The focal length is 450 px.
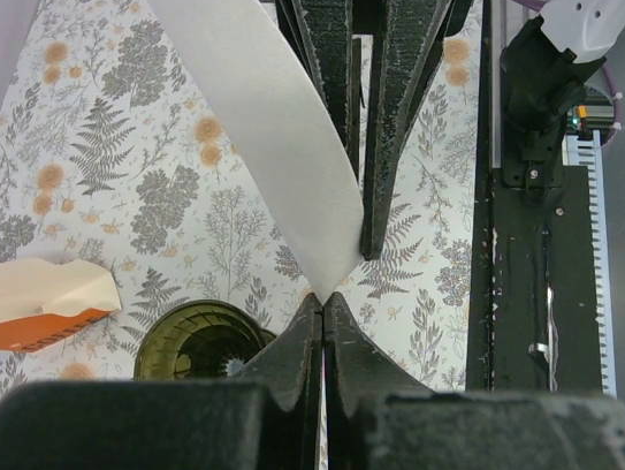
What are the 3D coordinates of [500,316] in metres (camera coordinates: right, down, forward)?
(0.213, 0.092, 0.501)

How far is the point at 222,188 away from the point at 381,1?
51.9cm

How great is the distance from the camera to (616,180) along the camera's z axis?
526 millimetres

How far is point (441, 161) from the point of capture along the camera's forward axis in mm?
570

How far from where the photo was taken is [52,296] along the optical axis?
542 millimetres

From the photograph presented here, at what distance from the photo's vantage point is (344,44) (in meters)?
0.103

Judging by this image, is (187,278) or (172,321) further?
(187,278)

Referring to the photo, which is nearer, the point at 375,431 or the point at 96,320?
the point at 375,431

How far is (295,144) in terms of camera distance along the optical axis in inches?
4.31

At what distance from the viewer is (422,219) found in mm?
551

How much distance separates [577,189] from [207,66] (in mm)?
542

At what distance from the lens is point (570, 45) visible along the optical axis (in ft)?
1.345

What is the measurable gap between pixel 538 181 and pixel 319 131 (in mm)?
499

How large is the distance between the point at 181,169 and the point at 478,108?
0.405m

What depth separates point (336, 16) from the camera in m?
0.101

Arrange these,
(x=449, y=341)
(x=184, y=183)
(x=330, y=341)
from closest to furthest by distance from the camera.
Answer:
(x=330, y=341) < (x=449, y=341) < (x=184, y=183)

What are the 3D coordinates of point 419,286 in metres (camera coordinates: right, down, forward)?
(0.127, 0.061, 0.529)

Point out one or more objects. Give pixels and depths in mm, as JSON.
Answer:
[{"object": "coffee filter", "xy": [263, 105], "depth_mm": 106}, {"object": "pack", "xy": [30, 301], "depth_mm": 518}, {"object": "dripper", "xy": [198, 340], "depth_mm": 380}]
